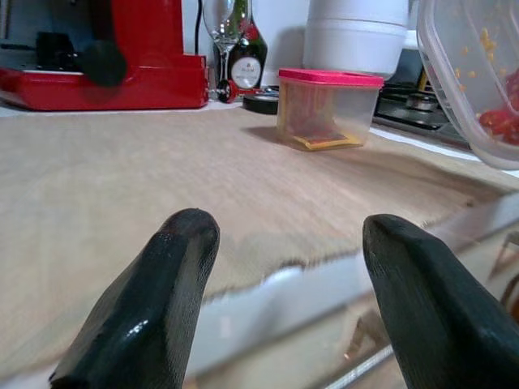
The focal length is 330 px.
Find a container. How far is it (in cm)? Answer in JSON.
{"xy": [327, 105], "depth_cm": 29.8}
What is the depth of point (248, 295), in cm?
12.4
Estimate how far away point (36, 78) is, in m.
0.37
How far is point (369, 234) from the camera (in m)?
0.10
